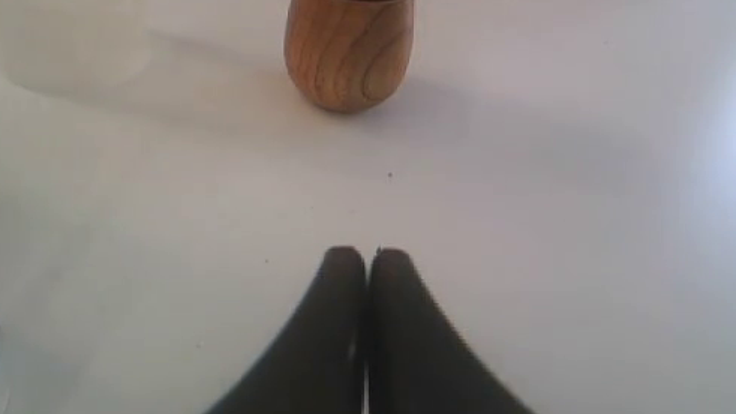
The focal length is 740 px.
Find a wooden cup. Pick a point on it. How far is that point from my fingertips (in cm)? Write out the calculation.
Where the fingertips would meet: at (369, 333), depth ≈ 12.0 cm
Wooden cup: at (350, 35), depth ≈ 39.7 cm
Ahead = object depth - fingertip depth = 39.7 - 12.0 = 27.7 cm
Right of the fingertips ≈ -0.7 cm
Down from the fingertips ≈ -8.2 cm
Straight-line distance = √(ahead² + right² + down²) = √(27.7² + (-0.7)² + (-8.2)²) = 28.9 cm
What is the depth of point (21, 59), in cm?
41.4
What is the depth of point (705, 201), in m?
0.42
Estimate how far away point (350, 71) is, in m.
0.41
